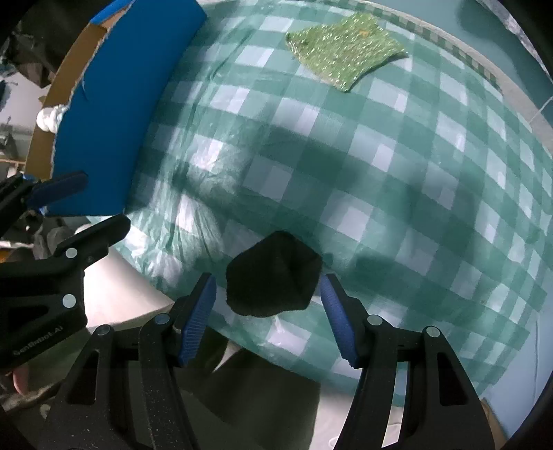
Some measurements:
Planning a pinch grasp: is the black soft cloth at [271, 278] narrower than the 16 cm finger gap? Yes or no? Yes
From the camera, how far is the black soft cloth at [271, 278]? 13.0 cm
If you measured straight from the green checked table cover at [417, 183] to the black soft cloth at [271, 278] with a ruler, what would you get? 13.6 cm
